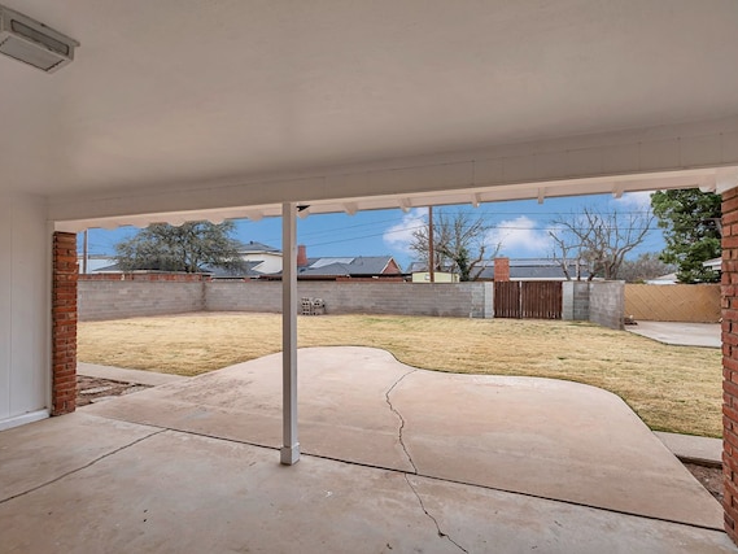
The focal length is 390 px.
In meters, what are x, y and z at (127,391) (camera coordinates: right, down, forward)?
(-3.17, 1.51, 5.24)

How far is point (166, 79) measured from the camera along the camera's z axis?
1.69m

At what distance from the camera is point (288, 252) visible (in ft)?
10.6

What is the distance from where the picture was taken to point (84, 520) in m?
2.41

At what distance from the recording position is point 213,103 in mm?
1924

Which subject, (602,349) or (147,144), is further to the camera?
(602,349)

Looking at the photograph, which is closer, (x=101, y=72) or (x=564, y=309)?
(x=101, y=72)

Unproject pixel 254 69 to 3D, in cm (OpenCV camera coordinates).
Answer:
(-46, -84, 160)

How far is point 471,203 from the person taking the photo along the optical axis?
2975mm

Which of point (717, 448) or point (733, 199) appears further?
point (717, 448)

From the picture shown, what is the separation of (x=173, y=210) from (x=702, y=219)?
16181mm

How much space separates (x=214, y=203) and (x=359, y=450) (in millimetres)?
2494

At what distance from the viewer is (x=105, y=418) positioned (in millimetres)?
4173

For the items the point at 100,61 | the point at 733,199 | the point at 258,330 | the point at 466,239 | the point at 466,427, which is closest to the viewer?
the point at 100,61

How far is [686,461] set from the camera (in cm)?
309

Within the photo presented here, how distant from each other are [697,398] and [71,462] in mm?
6440

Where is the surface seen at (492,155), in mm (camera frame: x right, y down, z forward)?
(798, -786, 2477)

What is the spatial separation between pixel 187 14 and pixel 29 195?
404 centimetres

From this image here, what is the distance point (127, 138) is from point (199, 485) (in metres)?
2.37

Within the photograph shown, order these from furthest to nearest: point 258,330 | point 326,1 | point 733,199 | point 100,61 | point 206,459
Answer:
point 258,330, point 206,459, point 733,199, point 100,61, point 326,1

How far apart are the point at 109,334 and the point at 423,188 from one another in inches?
404

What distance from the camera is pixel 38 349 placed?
13.7 ft

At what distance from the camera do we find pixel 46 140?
248 centimetres
